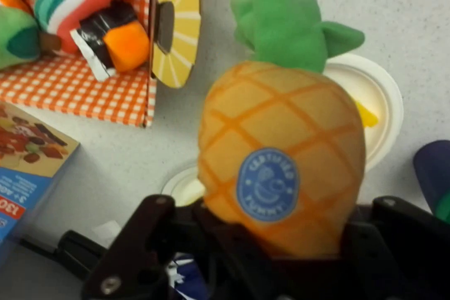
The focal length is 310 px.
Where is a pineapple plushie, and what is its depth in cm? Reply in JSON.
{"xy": [293, 138], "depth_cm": 10.5}
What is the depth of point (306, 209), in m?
0.105
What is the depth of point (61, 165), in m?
0.364
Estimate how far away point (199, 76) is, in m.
0.336
